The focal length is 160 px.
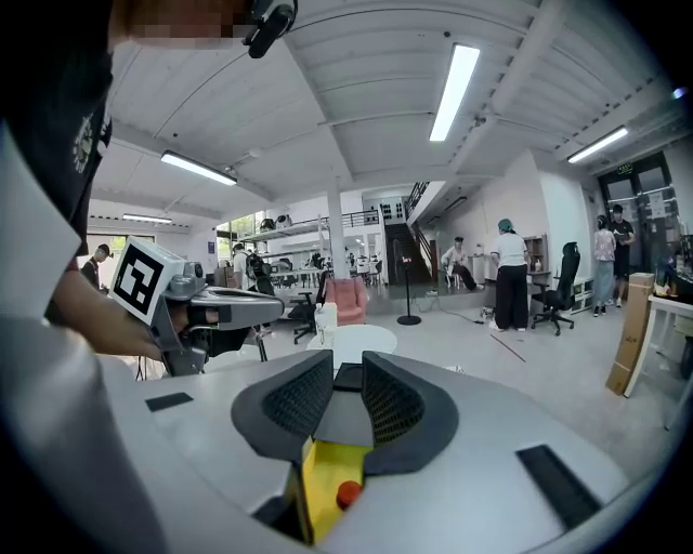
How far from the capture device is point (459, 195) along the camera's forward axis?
147.40 inches

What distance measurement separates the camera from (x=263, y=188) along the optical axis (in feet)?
10.461

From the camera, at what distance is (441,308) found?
2.879 metres

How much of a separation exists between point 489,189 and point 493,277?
2.033 meters

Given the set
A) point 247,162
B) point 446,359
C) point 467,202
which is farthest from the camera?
point 467,202

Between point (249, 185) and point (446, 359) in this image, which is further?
point (249, 185)

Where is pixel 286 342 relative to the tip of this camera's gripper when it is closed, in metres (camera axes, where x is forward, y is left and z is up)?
(2.169, 0.906, -1.004)

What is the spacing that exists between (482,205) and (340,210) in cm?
340.3

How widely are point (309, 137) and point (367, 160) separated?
1135mm

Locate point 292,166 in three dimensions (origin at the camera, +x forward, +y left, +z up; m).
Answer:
(2.522, 0.955, 1.860)

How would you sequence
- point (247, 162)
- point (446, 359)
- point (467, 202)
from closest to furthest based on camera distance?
point (446, 359), point (247, 162), point (467, 202)

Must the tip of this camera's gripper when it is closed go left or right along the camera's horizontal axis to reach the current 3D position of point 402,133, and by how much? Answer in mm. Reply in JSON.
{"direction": "right", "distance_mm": 780}

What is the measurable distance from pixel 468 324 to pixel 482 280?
2023 mm

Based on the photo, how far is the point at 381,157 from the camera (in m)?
2.479

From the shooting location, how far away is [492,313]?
2.096 m

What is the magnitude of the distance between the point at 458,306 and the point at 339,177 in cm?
350.7

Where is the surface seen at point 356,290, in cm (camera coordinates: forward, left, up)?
(258.5, -14.8, -29.3)

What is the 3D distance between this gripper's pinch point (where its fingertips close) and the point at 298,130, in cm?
254.0

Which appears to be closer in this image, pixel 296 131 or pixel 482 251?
pixel 296 131

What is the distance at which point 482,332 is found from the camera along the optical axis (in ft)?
5.874

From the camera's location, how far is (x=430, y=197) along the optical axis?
3.967 metres

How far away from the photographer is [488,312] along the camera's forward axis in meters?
2.155

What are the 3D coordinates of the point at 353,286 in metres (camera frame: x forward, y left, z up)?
(2.687, -0.101, -0.233)

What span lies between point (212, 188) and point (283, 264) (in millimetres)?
2237

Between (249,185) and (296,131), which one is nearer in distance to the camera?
(296,131)

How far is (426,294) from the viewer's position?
317.6cm

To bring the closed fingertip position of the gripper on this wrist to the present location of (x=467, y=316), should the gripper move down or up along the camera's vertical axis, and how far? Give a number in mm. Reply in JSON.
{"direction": "down", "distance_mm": 707}
